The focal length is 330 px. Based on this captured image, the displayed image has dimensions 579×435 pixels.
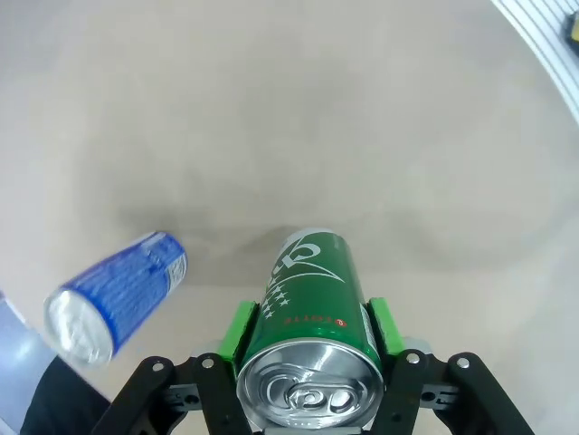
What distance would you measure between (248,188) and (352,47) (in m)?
0.138

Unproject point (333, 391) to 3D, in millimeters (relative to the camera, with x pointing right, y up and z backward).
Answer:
(15, -55, -98)

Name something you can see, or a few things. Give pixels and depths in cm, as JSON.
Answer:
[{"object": "green can", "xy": [308, 300], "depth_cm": 11.7}]

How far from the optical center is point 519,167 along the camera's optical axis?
23.9 cm

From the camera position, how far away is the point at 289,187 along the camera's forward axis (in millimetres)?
253

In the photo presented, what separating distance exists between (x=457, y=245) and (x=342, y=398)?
208mm

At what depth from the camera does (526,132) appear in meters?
0.231

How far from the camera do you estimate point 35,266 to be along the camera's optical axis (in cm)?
28.4

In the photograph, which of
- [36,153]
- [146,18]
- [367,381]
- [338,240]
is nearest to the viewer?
[367,381]

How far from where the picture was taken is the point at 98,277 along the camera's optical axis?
0.538 feet

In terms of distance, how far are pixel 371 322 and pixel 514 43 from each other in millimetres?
277

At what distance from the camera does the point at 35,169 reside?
26.0cm

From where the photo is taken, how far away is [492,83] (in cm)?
22.4

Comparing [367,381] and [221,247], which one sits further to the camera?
[221,247]

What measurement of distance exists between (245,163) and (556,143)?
0.954ft

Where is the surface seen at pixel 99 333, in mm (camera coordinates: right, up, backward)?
(-99, -58, -146)

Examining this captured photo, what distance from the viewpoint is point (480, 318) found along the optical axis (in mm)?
273

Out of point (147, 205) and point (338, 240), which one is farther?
point (147, 205)
